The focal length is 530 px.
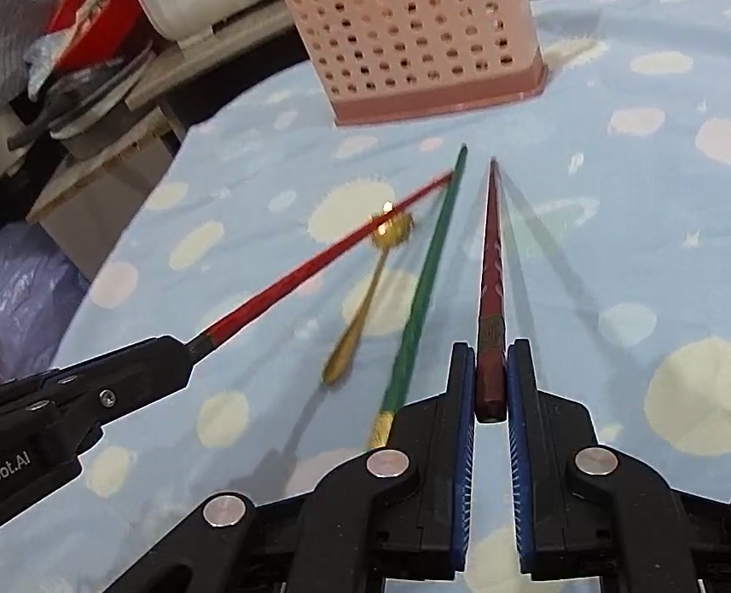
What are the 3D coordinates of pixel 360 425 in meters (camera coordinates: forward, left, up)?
(0.228, 0.004, -0.056)

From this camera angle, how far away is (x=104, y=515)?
0.253m

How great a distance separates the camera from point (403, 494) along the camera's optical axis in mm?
77

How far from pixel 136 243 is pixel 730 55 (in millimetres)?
511

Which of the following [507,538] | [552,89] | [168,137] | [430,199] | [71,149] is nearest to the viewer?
[507,538]

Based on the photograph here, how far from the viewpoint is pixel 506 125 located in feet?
1.123

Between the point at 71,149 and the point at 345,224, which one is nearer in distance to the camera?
the point at 345,224

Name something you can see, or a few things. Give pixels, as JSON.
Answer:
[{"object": "dark maroon chopstick", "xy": [490, 272]}]

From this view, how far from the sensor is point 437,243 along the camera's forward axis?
0.287m

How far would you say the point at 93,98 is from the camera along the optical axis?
0.793 m

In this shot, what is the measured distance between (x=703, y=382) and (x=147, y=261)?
403 millimetres

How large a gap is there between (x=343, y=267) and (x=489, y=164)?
110 mm

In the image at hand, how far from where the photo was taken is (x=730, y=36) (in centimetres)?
30.6

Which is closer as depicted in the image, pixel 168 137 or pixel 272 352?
pixel 272 352

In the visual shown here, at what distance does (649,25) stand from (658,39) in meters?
0.037

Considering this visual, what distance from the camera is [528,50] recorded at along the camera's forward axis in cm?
34.2

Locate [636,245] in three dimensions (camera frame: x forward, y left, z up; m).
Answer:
(0.224, -0.126, 0.022)

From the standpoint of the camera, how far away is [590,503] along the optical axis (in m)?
0.069
